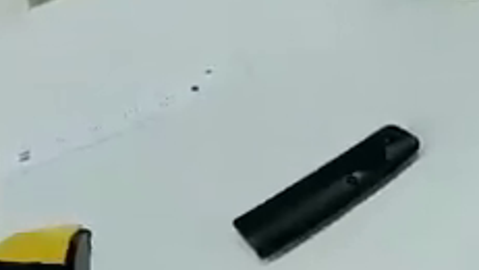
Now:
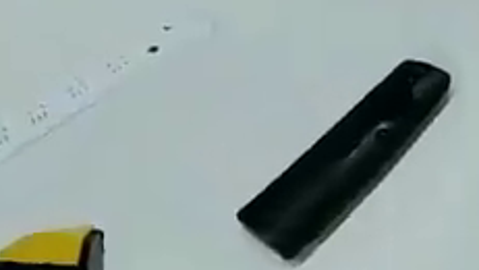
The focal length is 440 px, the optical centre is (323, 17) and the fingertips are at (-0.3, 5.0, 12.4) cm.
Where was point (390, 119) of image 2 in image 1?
[362, 170]
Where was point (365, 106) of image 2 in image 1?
[349, 156]
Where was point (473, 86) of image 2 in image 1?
[442, 151]
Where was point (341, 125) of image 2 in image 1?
[325, 168]
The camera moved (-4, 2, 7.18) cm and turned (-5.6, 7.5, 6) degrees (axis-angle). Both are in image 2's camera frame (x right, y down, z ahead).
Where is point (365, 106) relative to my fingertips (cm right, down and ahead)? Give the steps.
Match in image 1: (349, 156)
Lens distortion: small
With the camera's turn undone = (349, 156) rotated by (5.6, -7.5, -6) degrees = (303, 109)
Parallax in x = 303 - 365 = -62 px
Pixels from centre = 303 - 323 = -20 px
Depth = (focal length * move right - pixels from centre * move ahead) / parallax = (440 * (-4) - (-20) * 7.18) / (-62) = (-1760 - (-143.6)) / (-62) = -1616.4 / (-62) = 26.1 cm
Right of the camera ≈ 2.6 cm
Down from the camera ≈ 5.4 cm
Offset = (right, down, depth) - fingertips = (2.6, 5.4, 26.1) - (-0.3, 5.0, 12.4) = (2.9, 0.4, 13.7) cm
Between the fingers? no
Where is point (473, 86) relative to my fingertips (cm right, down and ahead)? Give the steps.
Match in image 1: (442, 151)
Lens distortion: significant, but it mostly cancels in the depth
With the camera's turn undone = (442, 151) rotated by (5.6, -7.5, -6) degrees = (390, 93)
Parallax in x = 390 - 473 = -83 px
Pixels from centre = 390 - 323 = 67 px
Depth = (focal length * move right - pixels from centre * move ahead) / parallax = (440 * (-4) - 67 * 7.18) / (-83) = (-1760 - 481.06) / (-83) = -2241.06 / (-83) = 27.0 cm
Right of the camera ≈ 9.7 cm
Down from the camera ≈ 4.4 cm
Offset = (right, down, depth) - fingertips = (9.7, 4.4, 27.0) - (-0.3, 5.0, 12.4) = (10.0, -0.6, 14.6) cm
Between the fingers? no
